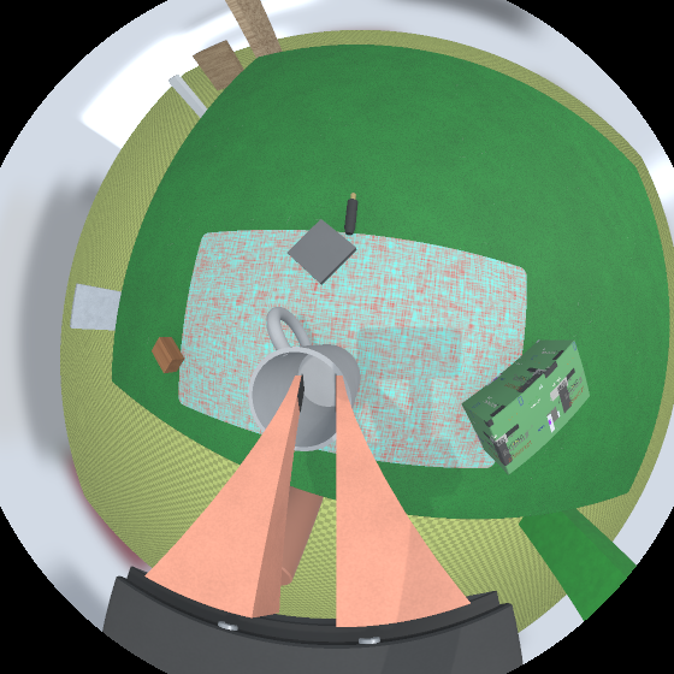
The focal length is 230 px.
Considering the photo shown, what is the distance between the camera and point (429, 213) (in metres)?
0.219

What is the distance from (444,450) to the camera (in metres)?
0.213

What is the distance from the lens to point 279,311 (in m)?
0.168

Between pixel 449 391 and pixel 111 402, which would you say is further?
pixel 111 402

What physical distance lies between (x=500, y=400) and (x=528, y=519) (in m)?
1.876

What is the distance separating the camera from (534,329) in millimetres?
199

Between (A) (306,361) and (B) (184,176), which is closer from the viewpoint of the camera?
(A) (306,361)

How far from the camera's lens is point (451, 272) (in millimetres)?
215

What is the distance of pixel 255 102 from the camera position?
26.2 centimetres

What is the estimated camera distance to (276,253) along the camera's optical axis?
0.243 m

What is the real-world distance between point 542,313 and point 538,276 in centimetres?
4.4

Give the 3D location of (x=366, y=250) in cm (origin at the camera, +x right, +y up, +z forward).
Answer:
(3.0, 8.8, 22.9)

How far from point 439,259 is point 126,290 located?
0.479m

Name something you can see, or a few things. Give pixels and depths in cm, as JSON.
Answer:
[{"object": "mug", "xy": [315, 382], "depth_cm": 23.0}, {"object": "tile", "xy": [321, 252], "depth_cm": 22.8}, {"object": "block", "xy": [167, 354], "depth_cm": 23.7}, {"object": "box", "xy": [528, 402], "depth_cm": 14.4}, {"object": "plug", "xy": [350, 214], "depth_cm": 22.0}]

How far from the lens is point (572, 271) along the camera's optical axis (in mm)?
187

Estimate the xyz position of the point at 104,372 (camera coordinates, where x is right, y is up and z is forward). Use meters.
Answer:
(-2.384, -0.363, 1.536)

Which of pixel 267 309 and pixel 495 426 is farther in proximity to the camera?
pixel 267 309

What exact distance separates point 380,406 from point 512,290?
0.628 ft
